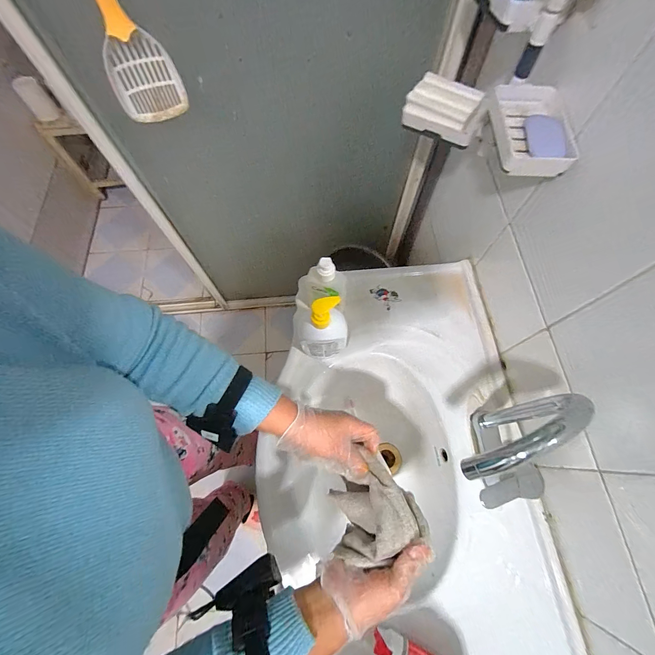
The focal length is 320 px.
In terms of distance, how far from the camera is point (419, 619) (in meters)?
0.498

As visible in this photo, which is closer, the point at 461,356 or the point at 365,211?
the point at 461,356

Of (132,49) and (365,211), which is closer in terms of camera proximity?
(132,49)

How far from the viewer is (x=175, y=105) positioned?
63.2 cm

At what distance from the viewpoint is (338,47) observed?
0.614 metres

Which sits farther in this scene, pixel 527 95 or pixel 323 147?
pixel 323 147

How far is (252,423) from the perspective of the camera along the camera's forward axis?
38.4cm

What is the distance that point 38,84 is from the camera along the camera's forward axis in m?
1.343

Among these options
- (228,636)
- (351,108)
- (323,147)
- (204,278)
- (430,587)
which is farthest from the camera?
(204,278)

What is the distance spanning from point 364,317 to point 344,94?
50.2 cm

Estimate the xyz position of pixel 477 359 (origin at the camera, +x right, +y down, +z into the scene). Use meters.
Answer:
(0.297, 0.063, 0.629)

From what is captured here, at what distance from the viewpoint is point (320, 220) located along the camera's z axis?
1.092 meters

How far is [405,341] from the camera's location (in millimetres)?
650

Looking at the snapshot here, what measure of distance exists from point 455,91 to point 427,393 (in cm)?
52.9

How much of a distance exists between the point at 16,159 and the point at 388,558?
64.86 inches

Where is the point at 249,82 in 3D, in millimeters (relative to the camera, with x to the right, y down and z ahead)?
(-158, -498, 641)

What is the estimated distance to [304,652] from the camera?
0.303 metres

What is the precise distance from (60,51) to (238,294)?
0.968 meters

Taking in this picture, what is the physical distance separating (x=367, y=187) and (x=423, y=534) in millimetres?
914

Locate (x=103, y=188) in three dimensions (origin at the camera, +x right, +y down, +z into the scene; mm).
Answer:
(-1270, -787, 1777)

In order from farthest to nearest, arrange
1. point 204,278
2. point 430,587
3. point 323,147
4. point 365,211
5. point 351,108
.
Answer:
1. point 204,278
2. point 365,211
3. point 323,147
4. point 351,108
5. point 430,587

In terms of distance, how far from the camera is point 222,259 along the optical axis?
1.233 meters

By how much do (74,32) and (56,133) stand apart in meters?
1.414
